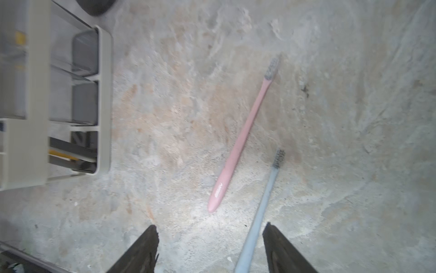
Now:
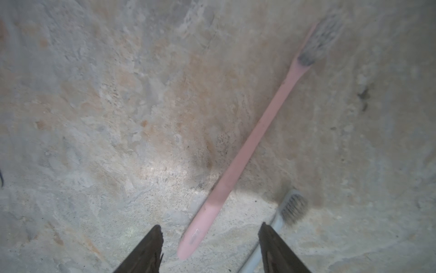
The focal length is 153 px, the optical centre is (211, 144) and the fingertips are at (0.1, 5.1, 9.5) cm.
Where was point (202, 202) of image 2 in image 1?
[223, 167]
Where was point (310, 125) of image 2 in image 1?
[280, 109]
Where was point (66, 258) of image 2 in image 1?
[130, 226]
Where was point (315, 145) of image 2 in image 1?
[286, 120]
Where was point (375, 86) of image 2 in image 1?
[309, 84]
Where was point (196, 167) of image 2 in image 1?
[219, 143]
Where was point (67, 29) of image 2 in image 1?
[162, 84]
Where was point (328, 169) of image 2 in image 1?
[297, 134]
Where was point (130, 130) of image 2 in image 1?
[184, 126]
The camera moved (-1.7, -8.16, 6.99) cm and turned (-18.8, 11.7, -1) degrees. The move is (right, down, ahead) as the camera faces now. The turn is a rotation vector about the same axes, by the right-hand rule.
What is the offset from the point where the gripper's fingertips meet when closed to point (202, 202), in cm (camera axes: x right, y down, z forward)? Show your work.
Match in image 1: (223, 167)
Lens distortion: small
Corrected for the turn = (223, 167) rotated by (18.8, -11.7, 1) degrees = (191, 116)
Parallax in y = 116 - 202 = -86 px
Pixels from centre = 116 - 144 = -28 px
Depth = (focal length * move down - pixels from centre * move ahead) / parallax = (153 * (-8.16) - (-28) * 6.99) / (-86) = (-1248.48 - (-195.72)) / (-86) = -1052.76 / (-86) = 12.2 cm
Right of the camera: about -0.7 cm
Down from the camera: about 4.3 cm
Offset = (right, down, depth) - fingertips = (-0.7, 4.3, 12.2) - (0.1, 5.1, 9.5) = (-0.8, -0.8, 2.7) cm
Would closing now pinch that exact spot? no
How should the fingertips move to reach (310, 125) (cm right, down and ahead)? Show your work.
Match in image 1: (280, 109)
Lens distortion: small
Corrected for the turn = (280, 109) rotated by (18.8, -11.7, 1) degrees = (253, 56)
Parallax in y = 56 - 125 = -69 px
Pixels from centre = 56 - 144 = -88 px
Depth = (focal length * move down - pixels from centre * move ahead) / parallax = (153 * (-8.16) - (-88) * 6.99) / (-69) = (-1248.48 - (-615.12)) / (-69) = -633.36 / (-69) = 9.2 cm
Right of the camera = (x - centre x) * depth / focal length = (310 - 211) * 9.2 / 153 = 6.0 cm
Down from the camera = (y - centre y) * depth / focal length = (125 - 144) * 9.2 / 153 = -1.1 cm
Offset = (right, down, depth) - fingertips = (6.0, -1.1, 9.2) - (0.1, 5.1, 9.5) = (5.9, -6.2, -0.3) cm
Would closing now pinch that exact spot? no
